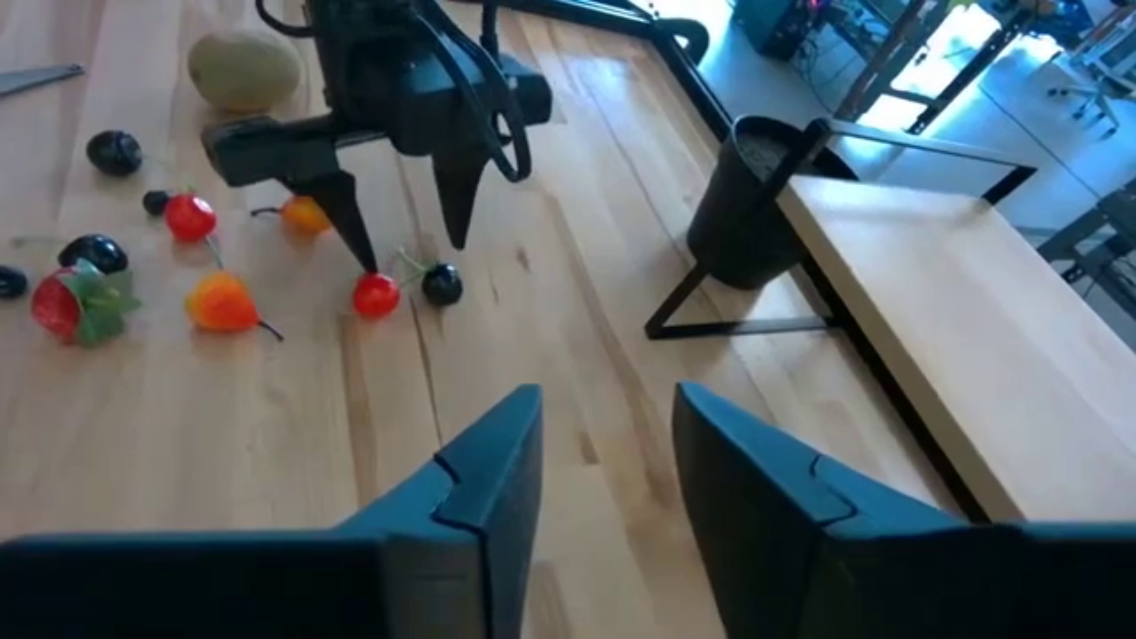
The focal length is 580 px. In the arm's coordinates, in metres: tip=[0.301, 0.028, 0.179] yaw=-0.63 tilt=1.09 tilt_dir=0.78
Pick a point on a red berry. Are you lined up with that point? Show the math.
Red berry: pixel (377, 295)
Going straight down, the gripper lands at: (456, 634)
Gap right in the image ~ -0.067 m
Gap up in the image ~ 0.160 m
Image right, in the arm's axes = (cos(yaw), sin(yaw)) = (cos(-0.63), sin(-0.63)) = (0.808, -0.589)
Image up, in the arm's axes = (-sin(yaw), cos(yaw)) = (0.589, 0.808)
Move = gap right * image right + gap up * image up = -0.067 * (0.808, -0.589) + 0.160 * (0.589, 0.808) = (0.040, 0.169) m
Target = tip + move = (0.301, 0.028) + (0.040, 0.169) = (0.341, 0.197) m
Distance to move = sqrt(0.040**2 + 0.169**2) = 0.174 m
Lined up (within 0.02 m)? 0.174 >= 0.02, so no
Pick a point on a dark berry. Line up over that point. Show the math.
Dark berry: pixel (112, 148)
Going straight down, the gripper lands at: (456, 634)
Gap right in the image ~ -0.223 m
Gap up in the image ~ 0.218 m
Image right, in the arm's axes = (cos(yaw), sin(yaw)) = (cos(-0.63), sin(-0.63)) = (0.808, -0.589)
Image up, in the arm's axes = (-sin(yaw), cos(yaw)) = (0.589, 0.808)
Move = gap right * image right + gap up * image up = -0.223 * (0.808, -0.589) + 0.218 * (0.589, 0.808) = (-0.052, 0.307) m
Target = tip + move = (0.301, 0.028) + (-0.052, 0.307) = (0.249, 0.335) m
Distance to move = sqrt((-0.052)**2 + 0.307**2) = 0.311 m
Already lined up (within 0.02 m)? 0.311 >= 0.02, so no
